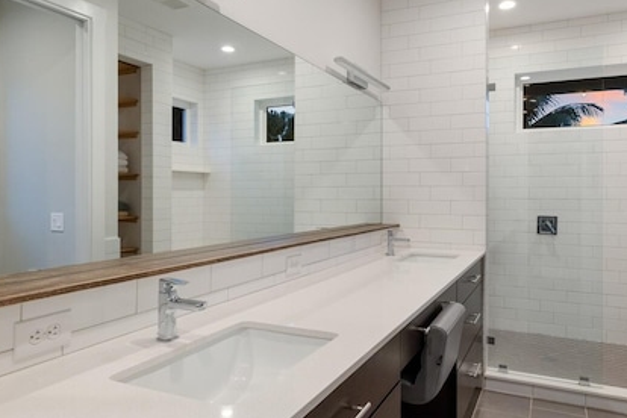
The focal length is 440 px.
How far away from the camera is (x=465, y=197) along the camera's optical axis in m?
2.80

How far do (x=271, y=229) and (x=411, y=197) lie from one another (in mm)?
1322

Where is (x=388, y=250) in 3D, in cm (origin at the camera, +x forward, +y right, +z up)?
(267, 47, -25)

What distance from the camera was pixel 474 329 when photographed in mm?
2462

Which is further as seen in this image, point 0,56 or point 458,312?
point 458,312

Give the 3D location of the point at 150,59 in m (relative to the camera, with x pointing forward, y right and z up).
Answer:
(1.38, -0.50, 0.47)

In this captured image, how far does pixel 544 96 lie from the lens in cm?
323

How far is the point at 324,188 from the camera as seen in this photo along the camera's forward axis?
2457 millimetres

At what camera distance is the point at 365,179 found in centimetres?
292

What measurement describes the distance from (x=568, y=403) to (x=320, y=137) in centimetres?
225

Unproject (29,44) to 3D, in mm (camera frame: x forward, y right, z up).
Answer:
(1054, -657, 385)

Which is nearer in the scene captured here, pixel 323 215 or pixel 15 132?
pixel 15 132

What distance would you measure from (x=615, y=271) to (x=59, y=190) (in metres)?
3.37

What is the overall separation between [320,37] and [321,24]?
0.24ft

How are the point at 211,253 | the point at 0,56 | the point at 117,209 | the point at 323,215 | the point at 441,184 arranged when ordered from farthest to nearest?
the point at 441,184
the point at 323,215
the point at 211,253
the point at 117,209
the point at 0,56

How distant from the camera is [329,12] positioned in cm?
241

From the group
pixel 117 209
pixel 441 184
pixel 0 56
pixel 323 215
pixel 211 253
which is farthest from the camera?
pixel 441 184

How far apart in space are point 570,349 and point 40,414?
3169 mm

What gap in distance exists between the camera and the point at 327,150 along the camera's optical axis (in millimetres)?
2500

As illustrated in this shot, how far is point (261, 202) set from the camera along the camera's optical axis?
1.96 metres

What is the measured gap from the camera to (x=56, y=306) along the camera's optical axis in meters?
1.00

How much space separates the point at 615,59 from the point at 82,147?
141 inches
